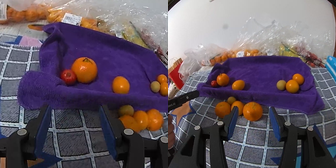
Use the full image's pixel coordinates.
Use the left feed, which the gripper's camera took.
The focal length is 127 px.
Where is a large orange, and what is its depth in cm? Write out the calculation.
Position in the image: (84, 70)
Opposite edges: (78, 58), (91, 81)
Size in pixels = sqrt((91 - 78)**2 + (81 - 58)**2) = 26 px
Actual size ~ 4.3 cm
Distance from the camera = focal length * actual size / size in pixels = 127 * 4.3 / 26 = 21.0 cm
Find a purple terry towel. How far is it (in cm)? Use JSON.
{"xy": [97, 53], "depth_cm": 30.0}
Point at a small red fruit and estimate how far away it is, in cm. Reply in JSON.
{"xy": [68, 77], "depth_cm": 18.6}
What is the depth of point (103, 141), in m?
0.154
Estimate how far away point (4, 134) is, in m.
0.119
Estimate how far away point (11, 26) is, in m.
0.287
